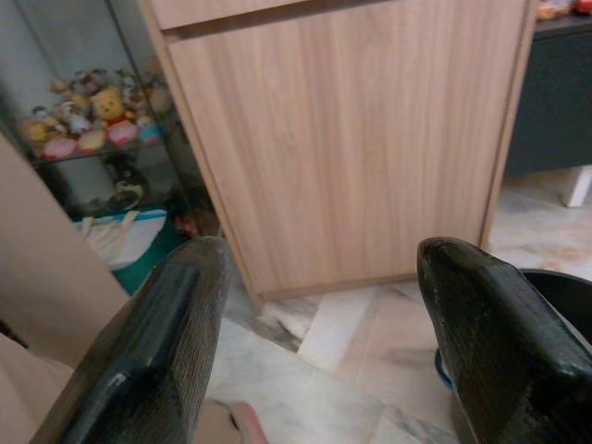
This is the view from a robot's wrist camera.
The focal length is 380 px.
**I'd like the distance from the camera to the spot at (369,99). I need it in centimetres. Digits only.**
64.7

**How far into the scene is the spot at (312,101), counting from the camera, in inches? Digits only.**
25.4

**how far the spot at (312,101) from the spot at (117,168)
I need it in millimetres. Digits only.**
733

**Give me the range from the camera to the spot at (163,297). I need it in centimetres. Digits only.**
6.7

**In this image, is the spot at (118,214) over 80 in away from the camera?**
no

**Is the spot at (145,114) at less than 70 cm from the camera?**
no

